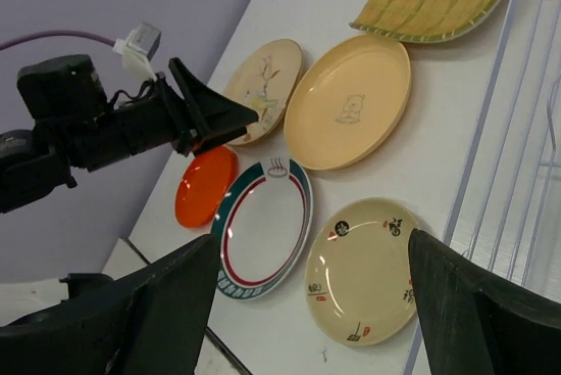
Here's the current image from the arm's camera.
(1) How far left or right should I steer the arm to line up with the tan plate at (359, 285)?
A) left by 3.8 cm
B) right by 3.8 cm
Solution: B)
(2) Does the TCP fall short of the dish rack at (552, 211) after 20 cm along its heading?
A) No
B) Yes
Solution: A)
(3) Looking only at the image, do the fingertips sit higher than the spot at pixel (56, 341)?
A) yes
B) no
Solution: A)
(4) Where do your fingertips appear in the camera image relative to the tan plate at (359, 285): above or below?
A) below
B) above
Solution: B)
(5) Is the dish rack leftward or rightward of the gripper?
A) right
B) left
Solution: A)
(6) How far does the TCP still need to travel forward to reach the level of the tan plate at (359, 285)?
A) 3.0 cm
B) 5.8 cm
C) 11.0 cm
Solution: C)
